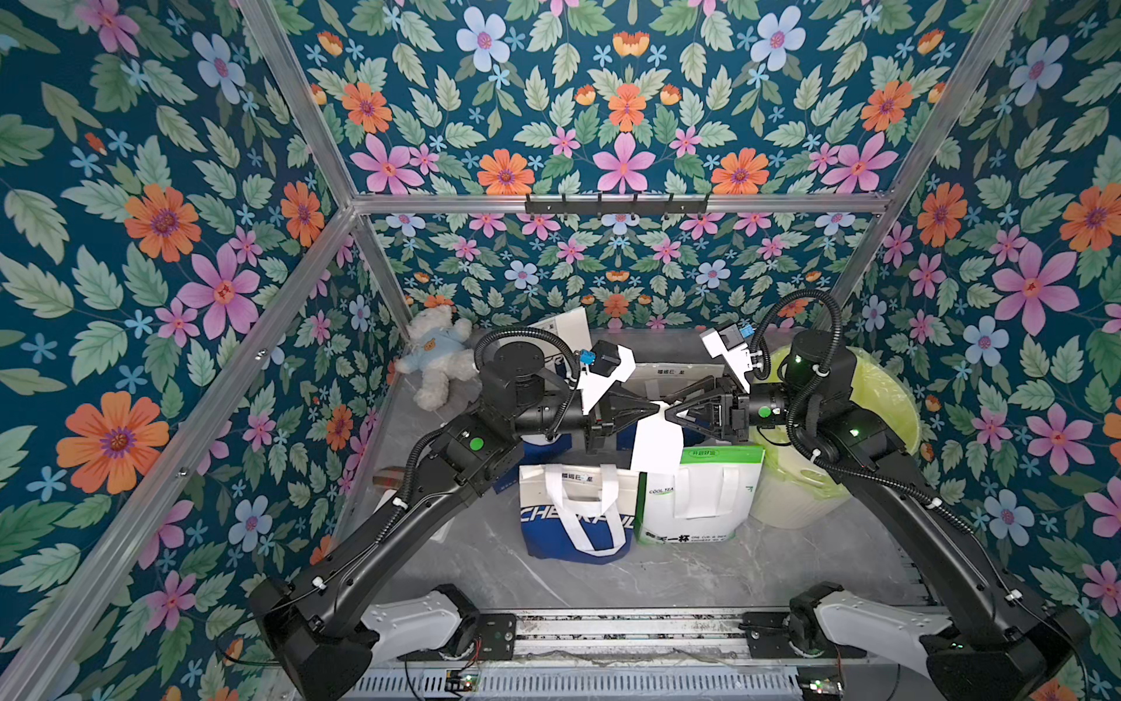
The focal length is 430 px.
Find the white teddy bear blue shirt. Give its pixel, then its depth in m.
(436, 349), 1.071 m
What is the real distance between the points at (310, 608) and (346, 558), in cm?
4.7
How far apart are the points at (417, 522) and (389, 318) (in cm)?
88.9
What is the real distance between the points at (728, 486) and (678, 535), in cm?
15.5
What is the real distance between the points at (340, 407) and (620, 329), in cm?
74.4
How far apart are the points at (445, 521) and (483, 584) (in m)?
0.426
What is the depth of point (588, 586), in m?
0.812
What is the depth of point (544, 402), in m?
0.522
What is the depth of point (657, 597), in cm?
80.0
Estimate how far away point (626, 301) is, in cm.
117.9
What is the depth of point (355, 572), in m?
0.405
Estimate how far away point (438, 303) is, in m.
1.180
